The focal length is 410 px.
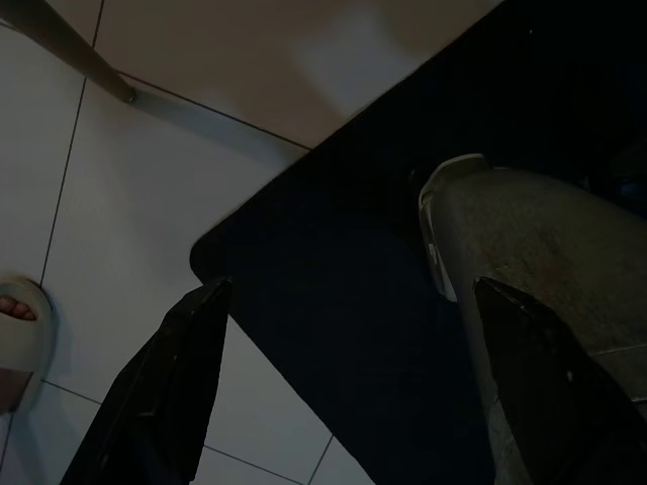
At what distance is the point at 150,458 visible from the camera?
0.066m

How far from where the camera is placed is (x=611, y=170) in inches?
13.65

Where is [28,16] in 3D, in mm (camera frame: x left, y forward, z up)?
(159, 217, 122)

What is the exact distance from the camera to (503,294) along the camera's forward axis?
93 millimetres

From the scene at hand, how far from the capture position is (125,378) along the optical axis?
0.071 meters

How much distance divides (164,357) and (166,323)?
10mm

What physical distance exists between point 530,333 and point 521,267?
2.9 cm

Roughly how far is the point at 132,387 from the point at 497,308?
0.259 feet

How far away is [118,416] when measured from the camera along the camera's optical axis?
63mm

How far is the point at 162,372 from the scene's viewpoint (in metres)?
0.069

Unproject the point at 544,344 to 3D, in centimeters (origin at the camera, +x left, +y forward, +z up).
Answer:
(-4.2, 7.7, -1.9)

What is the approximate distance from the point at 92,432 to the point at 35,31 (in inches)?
10.16

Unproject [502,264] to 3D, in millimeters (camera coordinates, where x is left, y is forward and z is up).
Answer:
(-49, 111, -6)

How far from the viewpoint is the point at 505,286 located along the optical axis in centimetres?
9.7

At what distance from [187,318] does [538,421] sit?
0.237 feet

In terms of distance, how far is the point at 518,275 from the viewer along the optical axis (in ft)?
0.343

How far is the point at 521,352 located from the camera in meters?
0.086
